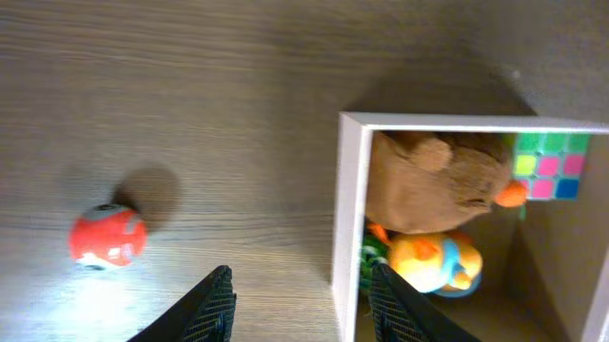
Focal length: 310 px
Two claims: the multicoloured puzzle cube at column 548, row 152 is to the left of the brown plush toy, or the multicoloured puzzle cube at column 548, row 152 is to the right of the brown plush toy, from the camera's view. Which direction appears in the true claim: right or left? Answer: Right
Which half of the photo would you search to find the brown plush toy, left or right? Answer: Right
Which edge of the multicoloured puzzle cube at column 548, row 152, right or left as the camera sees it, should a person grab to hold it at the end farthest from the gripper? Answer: Right
